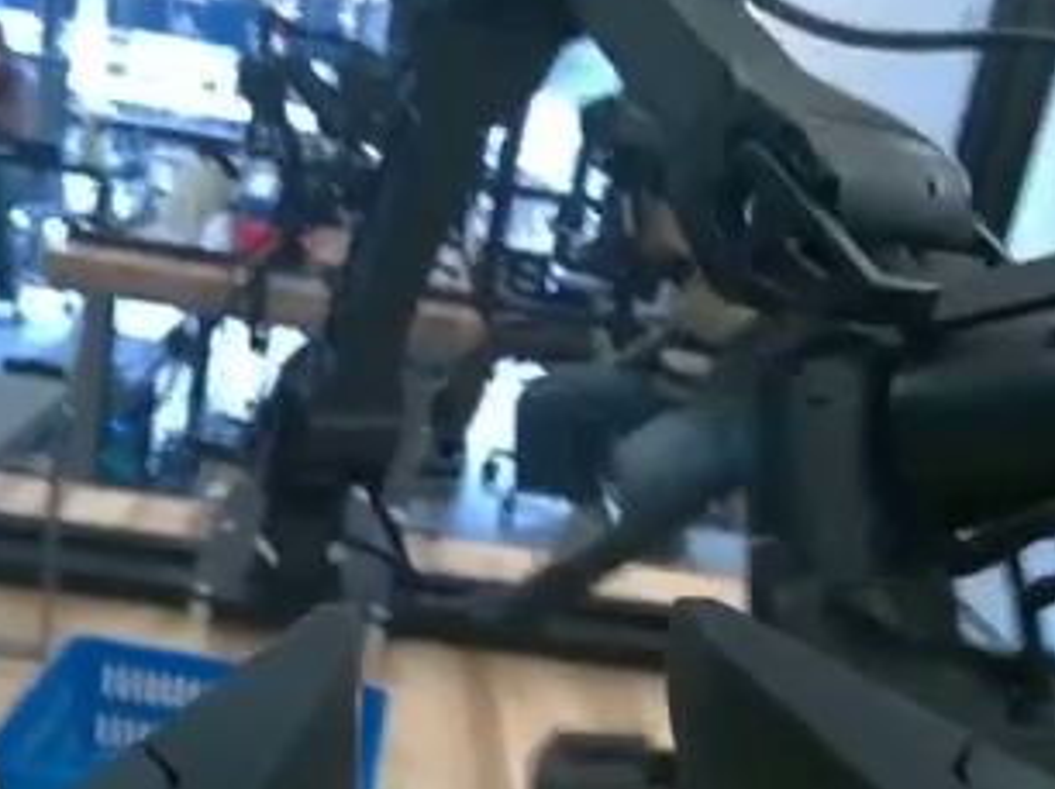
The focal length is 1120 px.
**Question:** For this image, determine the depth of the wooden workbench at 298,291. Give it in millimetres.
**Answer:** Roughly 1929mm from the viewpoint.

